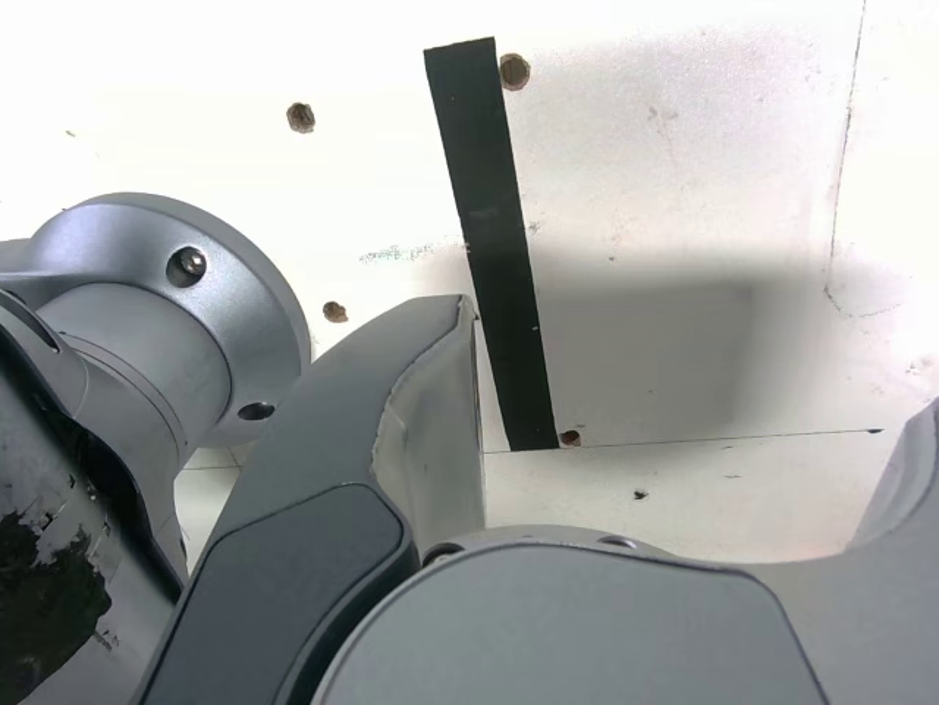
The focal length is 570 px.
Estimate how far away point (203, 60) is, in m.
0.164
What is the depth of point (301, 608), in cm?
6.2
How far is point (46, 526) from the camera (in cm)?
13.0
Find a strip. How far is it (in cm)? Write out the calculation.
Location: (490, 243)
Opposite edges: (467, 251), (525, 242)
Size in pixels = √((525 − 467)² + (251 − 242)²) = 59 px
Actual size ≈ 1.9 cm
Depth = focal length × actual size / size in pixels = 570 × 1.9 / 59 = 18.4 cm
